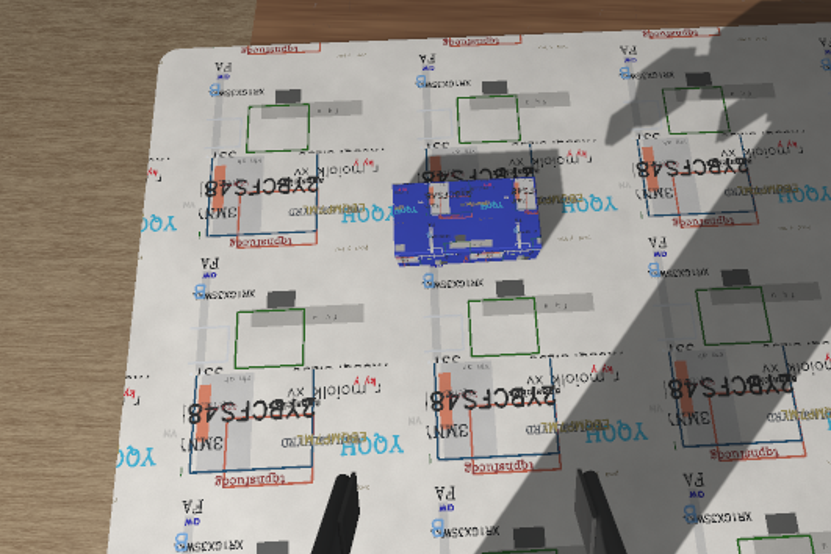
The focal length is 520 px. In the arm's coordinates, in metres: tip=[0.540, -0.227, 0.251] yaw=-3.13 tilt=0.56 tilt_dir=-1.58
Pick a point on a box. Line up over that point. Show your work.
Box: pixel (465, 221)
Going straight down, the gripper lands at: (460, 444)
Error right in the picture: about 0.005 m
Error up in the picture: about 0.140 m
Picture right, in the arm's axes = (cos(yaw), sin(yaw)) = (cos(-3.13), sin(-3.13)) = (-1.000, -0.012)
Picture up, in the arm's axes = (-sin(yaw), cos(yaw)) = (0.012, -1.000)
Move = error right * picture right + error up * picture up = 0.005 * (-1.000, -0.012) + 0.140 * (0.012, -1.000) = (-0.003, -0.140) m
Goal = tip + move = (0.540, -0.227) + (-0.003, -0.140) = (0.537, -0.367) m
Length of the move = sqrt((-0.003)^2 + (-0.140)^2) = 0.140 m
Lined up to begin with (within 0.02 m)? 0.140 >= 0.02, so no
